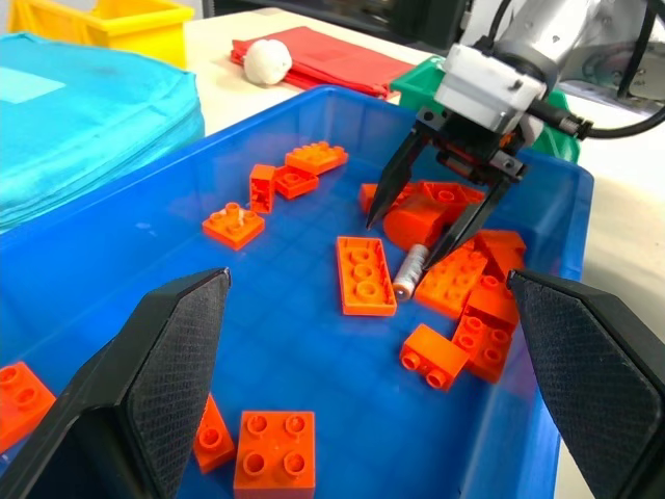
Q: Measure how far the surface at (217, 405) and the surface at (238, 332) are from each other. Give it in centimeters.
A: 4.4 centimeters
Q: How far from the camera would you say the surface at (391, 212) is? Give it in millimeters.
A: 293 millimeters
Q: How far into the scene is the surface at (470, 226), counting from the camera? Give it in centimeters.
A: 26.7 centimeters
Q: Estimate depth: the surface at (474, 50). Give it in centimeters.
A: 19.5 centimeters
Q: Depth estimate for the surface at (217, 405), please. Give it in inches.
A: 7.6 inches
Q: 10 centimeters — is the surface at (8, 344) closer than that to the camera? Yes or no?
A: No
